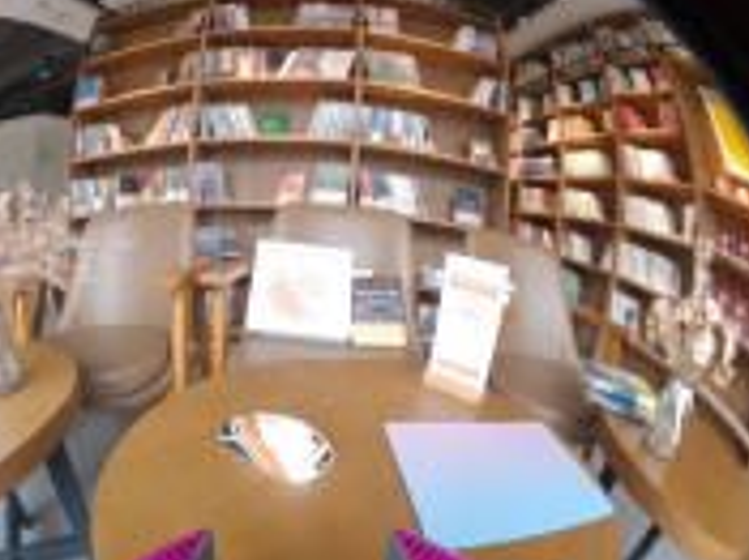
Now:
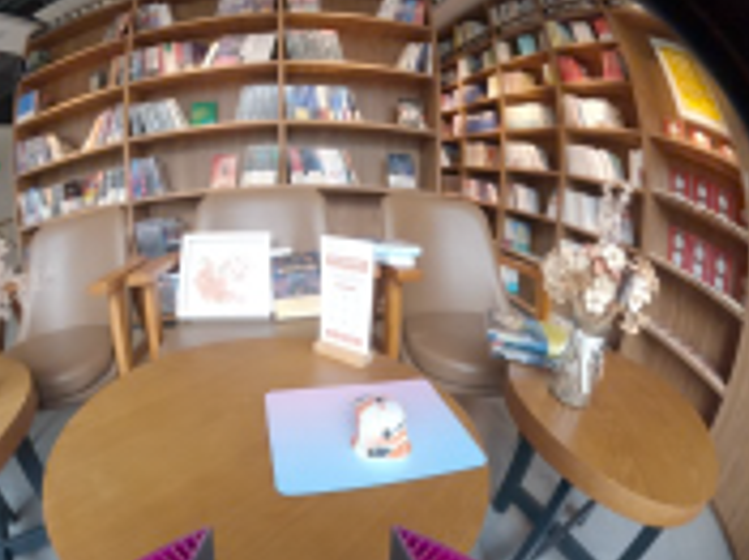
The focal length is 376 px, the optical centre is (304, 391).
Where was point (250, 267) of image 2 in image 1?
[328, 284]
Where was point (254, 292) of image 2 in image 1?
[331, 312]
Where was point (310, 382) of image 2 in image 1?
[427, 415]
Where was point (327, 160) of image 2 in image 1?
[397, 188]
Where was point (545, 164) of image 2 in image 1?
[601, 214]
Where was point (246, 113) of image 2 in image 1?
[319, 129]
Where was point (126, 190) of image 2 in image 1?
[187, 192]
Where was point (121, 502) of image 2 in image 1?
[217, 547]
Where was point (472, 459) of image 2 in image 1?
[602, 509]
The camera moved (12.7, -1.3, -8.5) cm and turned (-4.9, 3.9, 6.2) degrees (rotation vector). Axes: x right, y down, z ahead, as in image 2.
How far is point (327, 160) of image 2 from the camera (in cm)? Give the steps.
Match in image 1: (397, 188)
Lens distortion: too large to triangulate
Depth by eye ≈ 169.8 cm
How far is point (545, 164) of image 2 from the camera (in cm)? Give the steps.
Match in image 1: (601, 214)
Lens distortion: too large to triangulate
Depth by eye ≈ 189.0 cm
